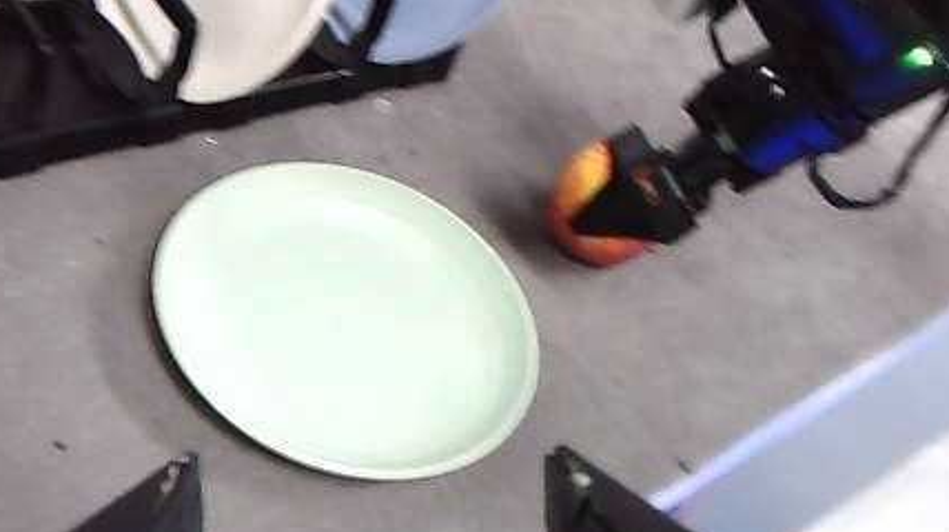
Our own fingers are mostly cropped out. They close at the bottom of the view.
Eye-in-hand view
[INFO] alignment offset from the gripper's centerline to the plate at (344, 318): left: 1 inch, then down: 5 inches
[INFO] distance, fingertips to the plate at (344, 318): 16 inches
